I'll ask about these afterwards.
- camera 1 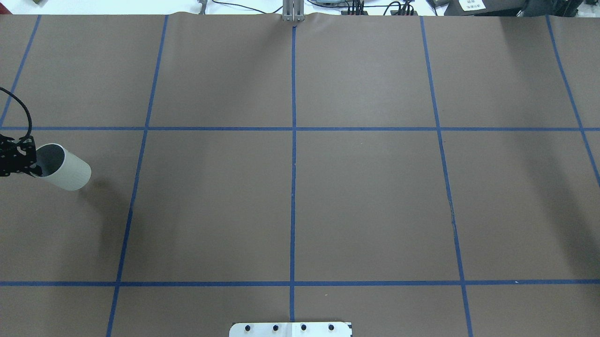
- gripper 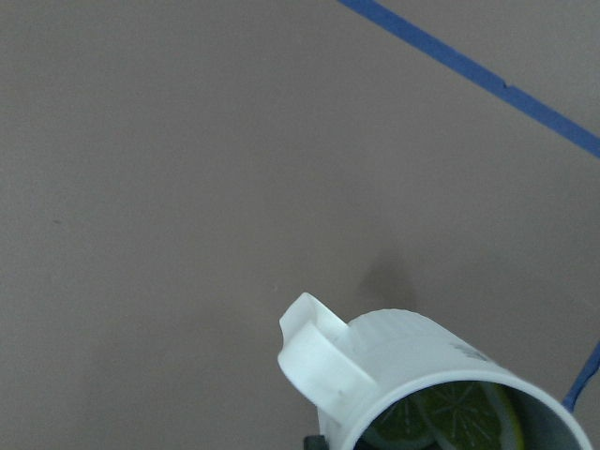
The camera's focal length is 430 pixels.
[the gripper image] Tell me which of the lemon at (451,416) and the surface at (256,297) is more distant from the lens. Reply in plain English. Ranking the lemon at (451,416) and the surface at (256,297) by depth, the farther comes out as the surface at (256,297).
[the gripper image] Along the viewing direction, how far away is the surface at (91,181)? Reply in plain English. The depth of the surface at (91,181) is 238mm.
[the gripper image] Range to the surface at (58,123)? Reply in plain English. The estimated depth of the surface at (58,123) from the camera is 234mm.
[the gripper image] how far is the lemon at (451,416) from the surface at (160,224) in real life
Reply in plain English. Going straight from the surface at (160,224) to the lemon at (451,416) covers 174mm.
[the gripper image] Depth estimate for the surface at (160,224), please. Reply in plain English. The image puts the surface at (160,224) at a depth of 242mm.
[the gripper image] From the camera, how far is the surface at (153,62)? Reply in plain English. The surface at (153,62) sits 233mm from the camera.
